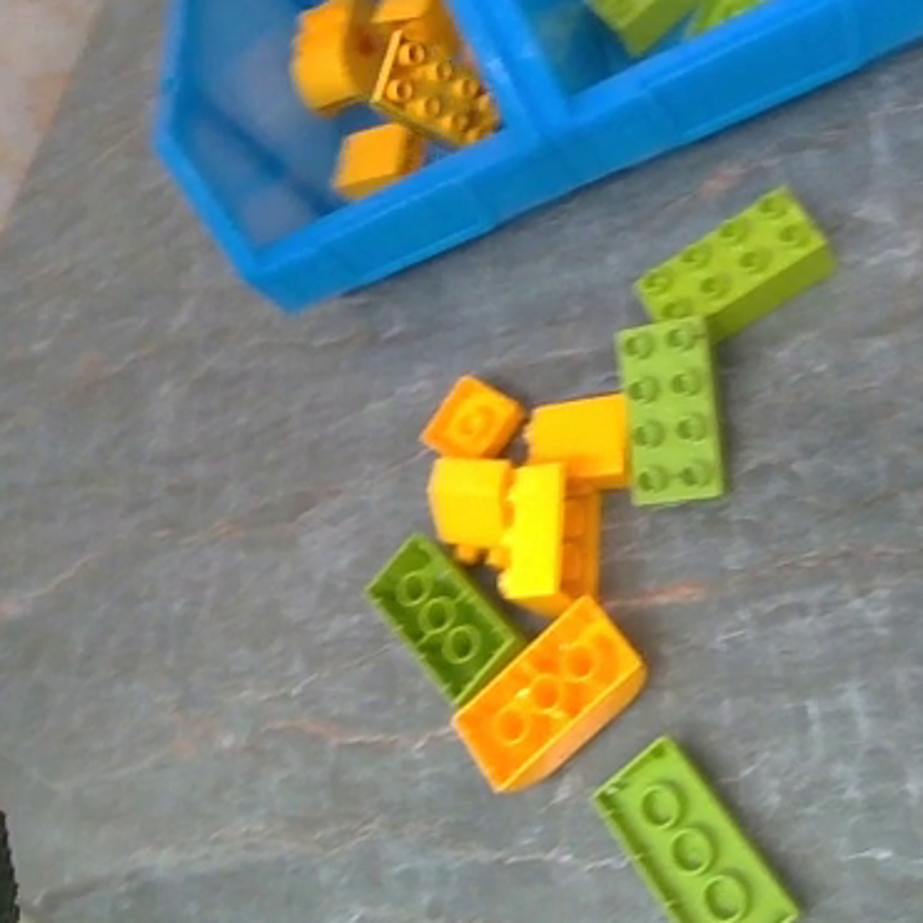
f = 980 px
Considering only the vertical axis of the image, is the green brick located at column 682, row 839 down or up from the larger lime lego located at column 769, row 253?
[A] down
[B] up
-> A
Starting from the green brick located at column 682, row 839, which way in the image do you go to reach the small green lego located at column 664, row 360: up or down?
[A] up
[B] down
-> A
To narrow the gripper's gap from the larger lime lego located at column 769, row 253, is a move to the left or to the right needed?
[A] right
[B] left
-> A
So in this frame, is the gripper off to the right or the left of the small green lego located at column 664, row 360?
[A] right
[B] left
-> B
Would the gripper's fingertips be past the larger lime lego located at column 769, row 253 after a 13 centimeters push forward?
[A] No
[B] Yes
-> A
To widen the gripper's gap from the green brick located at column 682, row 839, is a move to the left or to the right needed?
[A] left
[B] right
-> A
